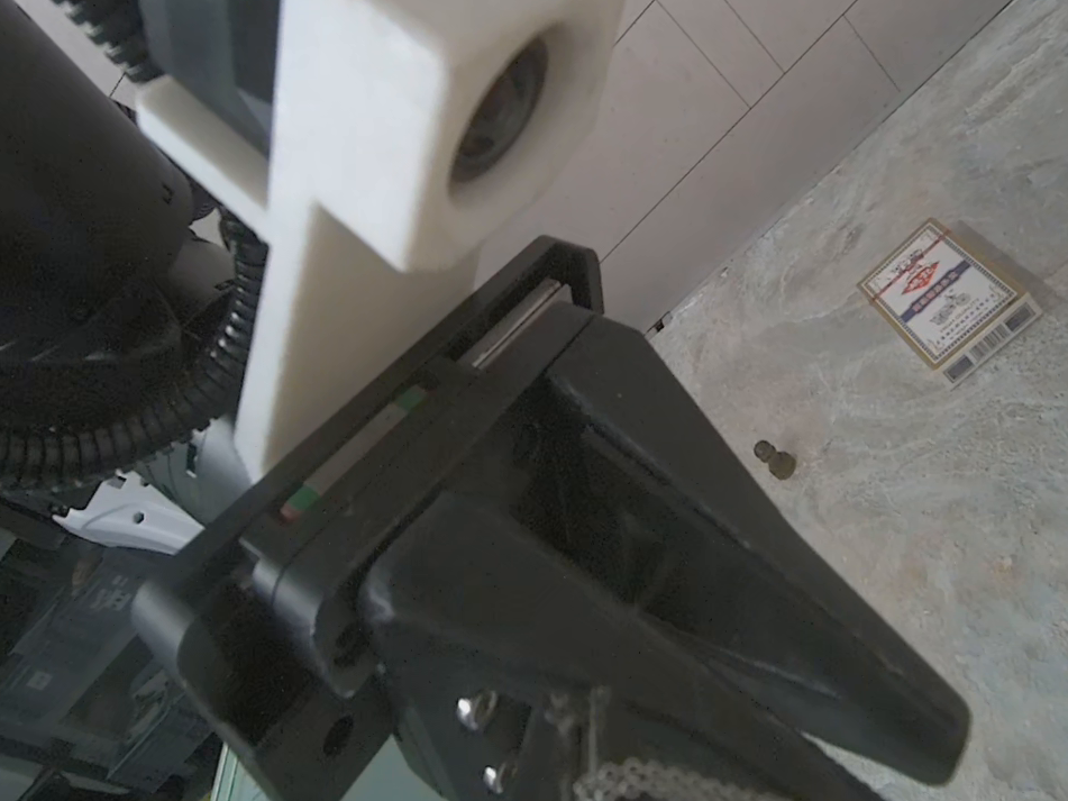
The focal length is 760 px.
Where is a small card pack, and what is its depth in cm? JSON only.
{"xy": [949, 303], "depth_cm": 42.9}
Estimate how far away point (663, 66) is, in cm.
62.8
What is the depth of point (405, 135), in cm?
7.3
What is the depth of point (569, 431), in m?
0.141
